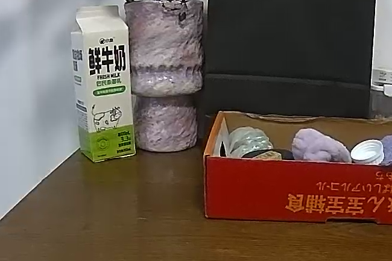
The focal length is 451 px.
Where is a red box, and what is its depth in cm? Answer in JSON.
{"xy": [344, 195], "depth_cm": 46.7}
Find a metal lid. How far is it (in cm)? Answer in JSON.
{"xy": [367, 150], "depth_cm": 53.3}
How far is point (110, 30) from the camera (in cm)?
60.2
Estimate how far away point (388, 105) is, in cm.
67.6
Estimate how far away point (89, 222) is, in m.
0.473
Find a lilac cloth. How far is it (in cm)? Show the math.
Position in the image: (320, 144)
Opposite edges: (291, 143), (346, 147)
Size in pixels = sqrt((346 - 291)^2 + (147 - 143)^2) = 55 px
True size: about 6.3 cm
Distance from the camera = focal length * true size / size in pixels = 451 * 6.3 / 55 = 51.7 cm
